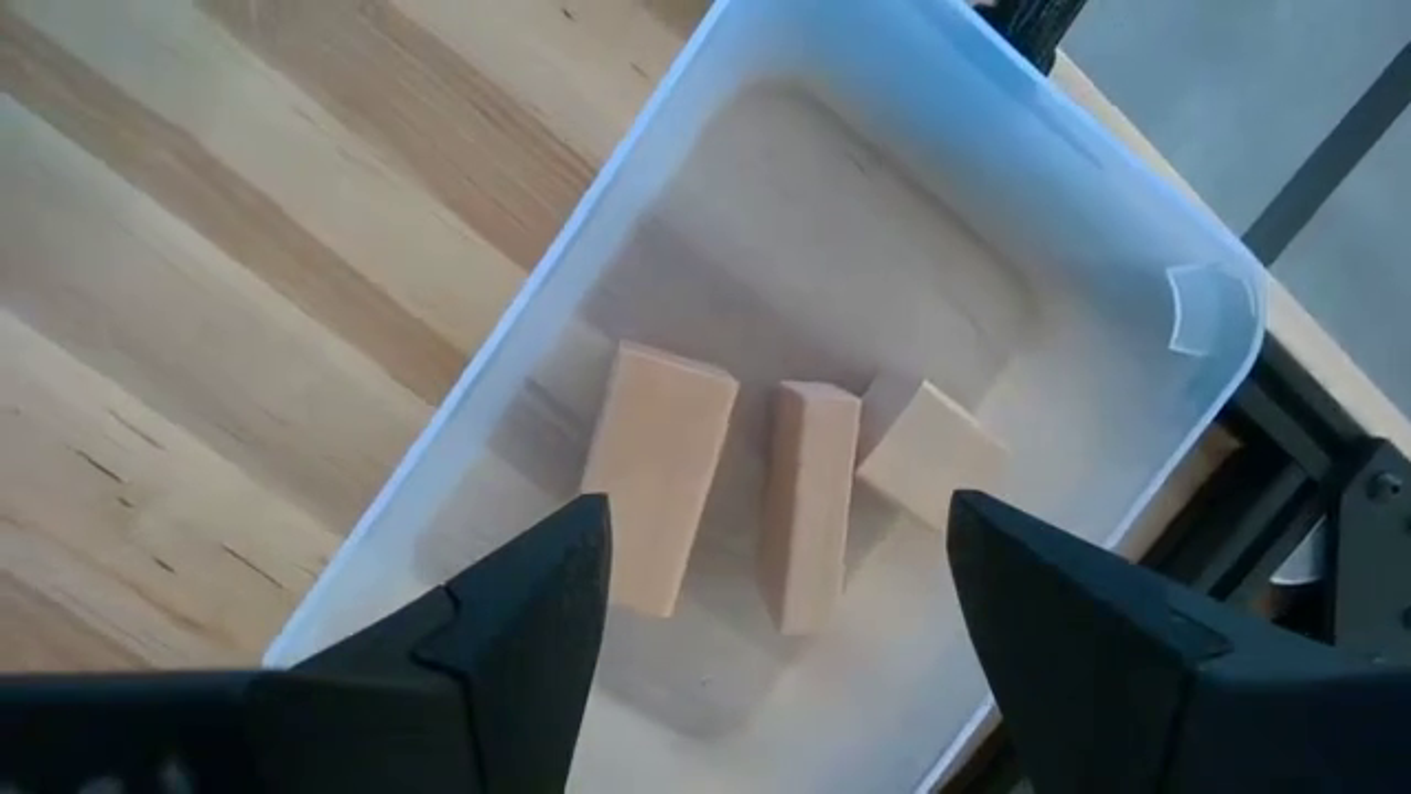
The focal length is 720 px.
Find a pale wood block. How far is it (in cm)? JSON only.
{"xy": [664, 420], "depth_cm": 17.1}
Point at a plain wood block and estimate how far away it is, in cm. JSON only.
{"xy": [929, 453], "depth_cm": 17.9}
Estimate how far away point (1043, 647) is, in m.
0.079
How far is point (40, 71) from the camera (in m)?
0.169
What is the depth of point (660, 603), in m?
0.176
